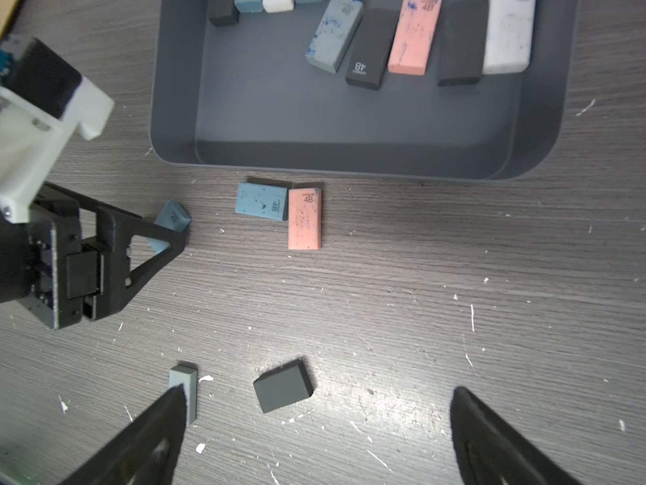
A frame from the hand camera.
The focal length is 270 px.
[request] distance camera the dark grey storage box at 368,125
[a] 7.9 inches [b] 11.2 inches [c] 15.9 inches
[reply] a
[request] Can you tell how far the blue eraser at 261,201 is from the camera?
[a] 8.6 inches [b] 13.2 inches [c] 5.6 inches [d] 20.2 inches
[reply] a
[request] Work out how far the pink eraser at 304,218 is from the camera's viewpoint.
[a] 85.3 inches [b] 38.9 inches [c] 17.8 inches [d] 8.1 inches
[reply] d
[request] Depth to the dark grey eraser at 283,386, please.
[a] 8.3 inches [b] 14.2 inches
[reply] a
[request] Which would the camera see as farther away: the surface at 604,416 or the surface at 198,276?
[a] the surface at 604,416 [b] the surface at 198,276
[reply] b
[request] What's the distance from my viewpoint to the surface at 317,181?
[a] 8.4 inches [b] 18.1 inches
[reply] a
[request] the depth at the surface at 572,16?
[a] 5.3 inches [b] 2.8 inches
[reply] a
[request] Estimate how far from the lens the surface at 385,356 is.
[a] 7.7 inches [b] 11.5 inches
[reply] a
